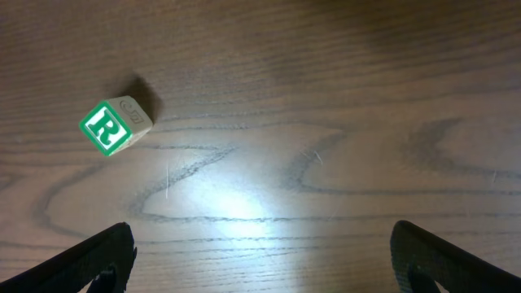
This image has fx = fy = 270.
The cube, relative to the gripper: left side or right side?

left

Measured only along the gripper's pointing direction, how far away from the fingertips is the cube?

about 9.4 centimeters

